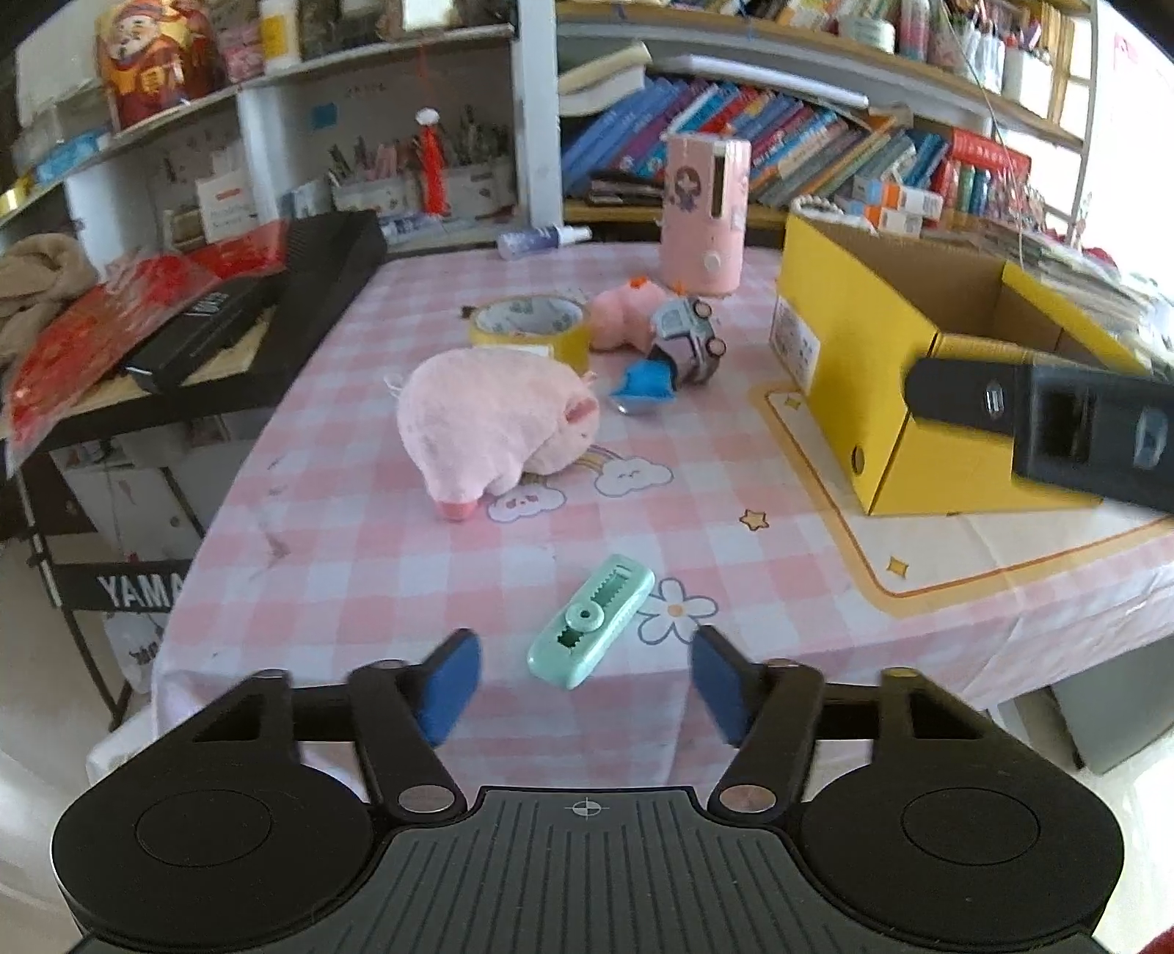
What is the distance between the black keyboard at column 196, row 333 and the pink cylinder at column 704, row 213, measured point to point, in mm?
approximately 496 mm
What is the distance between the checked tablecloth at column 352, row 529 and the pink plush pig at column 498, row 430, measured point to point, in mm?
approximately 102 mm
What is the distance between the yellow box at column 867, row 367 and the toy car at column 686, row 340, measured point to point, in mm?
approximately 130 mm
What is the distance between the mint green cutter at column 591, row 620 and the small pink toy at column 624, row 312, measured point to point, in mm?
approximately 267 mm
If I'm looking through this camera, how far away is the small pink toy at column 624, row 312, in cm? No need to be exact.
approximately 40 cm
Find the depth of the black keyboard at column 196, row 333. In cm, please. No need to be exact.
approximately 40 cm
